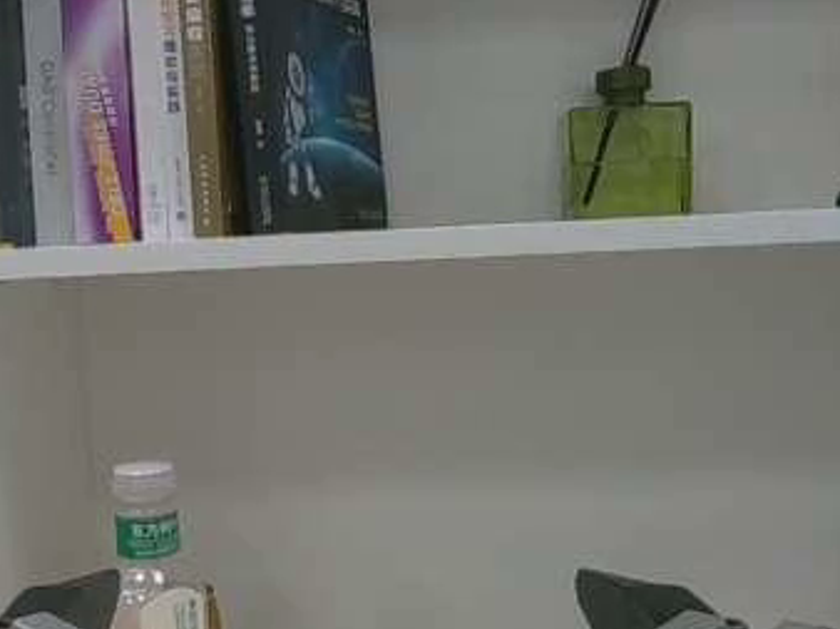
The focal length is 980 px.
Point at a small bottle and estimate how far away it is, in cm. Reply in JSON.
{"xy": [630, 145], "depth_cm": 74.4}
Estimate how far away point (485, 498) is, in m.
0.82
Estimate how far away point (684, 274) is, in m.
0.78
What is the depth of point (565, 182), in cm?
76.3
